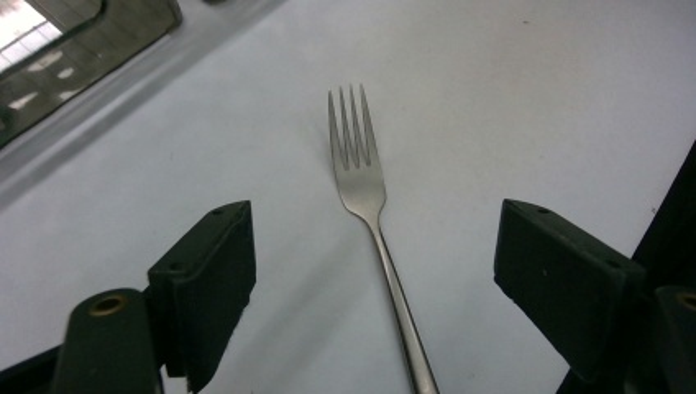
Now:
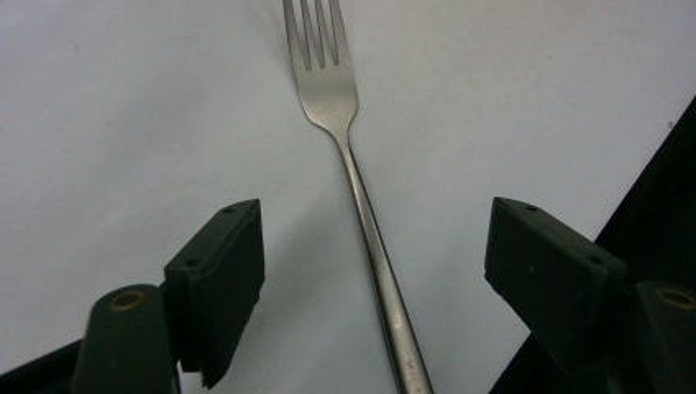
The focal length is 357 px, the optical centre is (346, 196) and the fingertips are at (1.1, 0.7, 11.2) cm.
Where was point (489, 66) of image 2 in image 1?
[492, 164]
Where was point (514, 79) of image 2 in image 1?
[513, 174]
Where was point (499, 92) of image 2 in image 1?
[502, 185]
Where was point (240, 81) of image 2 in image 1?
[292, 179]
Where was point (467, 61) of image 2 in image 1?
[472, 161]
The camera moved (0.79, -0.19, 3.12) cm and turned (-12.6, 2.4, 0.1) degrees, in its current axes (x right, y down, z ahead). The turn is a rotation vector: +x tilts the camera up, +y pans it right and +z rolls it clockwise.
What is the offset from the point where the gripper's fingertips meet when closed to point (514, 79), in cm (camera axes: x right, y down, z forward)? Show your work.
Match in image 1: (513, 174)
Lens distortion: small
Without the rotation = (513, 174) rotated by (12.6, -2.4, -0.1) degrees = (501, 94)
Shift in y = 94 - 79 = 15 px
Pixels from centre = 94 - 196 = -102 px
Depth = (focal length · move down - pixels from centre · move ahead) / shift = (357 · (-0.19) - (-102) · 3.12) / 15 = (-67.83 - (-318.24)) / 15 = 250.41 / 15 = 16.7 cm
Right of the camera = (x - centre x) · depth / focal length = (514 - 346) · 16.7 / 357 = 7.9 cm
Down from the camera = (y - centre y) · depth / focal length = (79 - 196) · 16.7 / 357 = -5.5 cm
Offset = (right, down, depth) - fingertips = (7.9, -5.5, 16.7) - (1.1, 0.7, 11.2) = (6.8, -6.2, 5.5) cm
Is that point where the fingertips would close? no
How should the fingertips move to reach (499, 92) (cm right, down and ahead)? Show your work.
Match in image 1: (502, 185)
Lens distortion: small
Without the rotation = (502, 185) rotated by (12.6, -2.4, -0.1) degrees = (489, 105)
Shift in y = 105 - 92 = 13 px
Pixels from centre = 105 - 196 = -91 px
Depth = (focal length · move down - pixels from centre · move ahead) / shift = (357 · (-0.19) - (-91) · 3.12) / 13 = (-67.83 - (-283.92)) / 13 = 216.09 / 13 = 16.6 cm
Right of the camera = (x - centre x) · depth / focal length = (499 - 346) · 16.6 / 357 = 7.1 cm
Down from the camera = (y - centre y) · depth / focal length = (92 - 196) · 16.6 / 357 = -4.8 cm
Offset = (right, down, depth) - fingertips = (7.1, -4.8, 16.6) - (1.1, 0.7, 11.2) = (6.0, -5.5, 5.4) cm
Is that point where the fingertips would close? no
